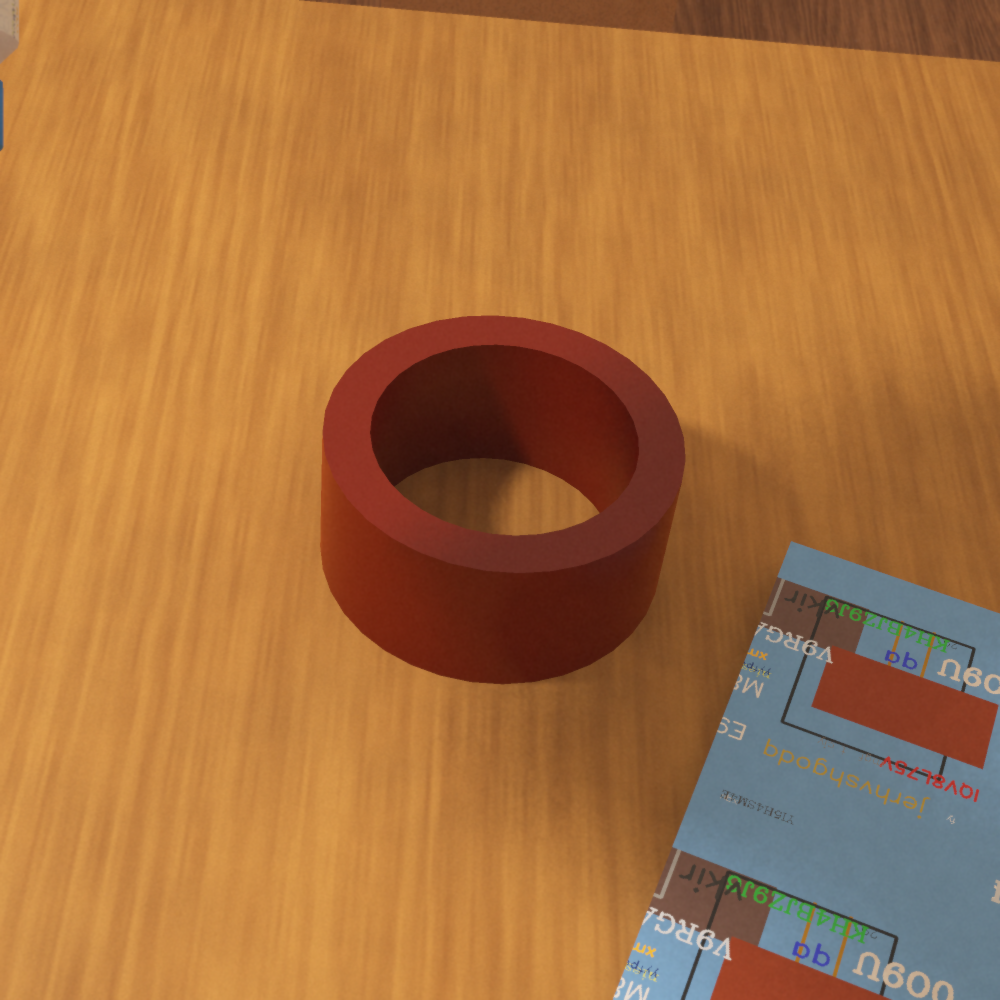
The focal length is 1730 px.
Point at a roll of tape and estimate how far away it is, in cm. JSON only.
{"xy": [482, 579], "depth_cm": 45.3}
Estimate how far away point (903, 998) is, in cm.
41.6
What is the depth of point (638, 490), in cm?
47.6
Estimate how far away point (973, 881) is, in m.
0.440
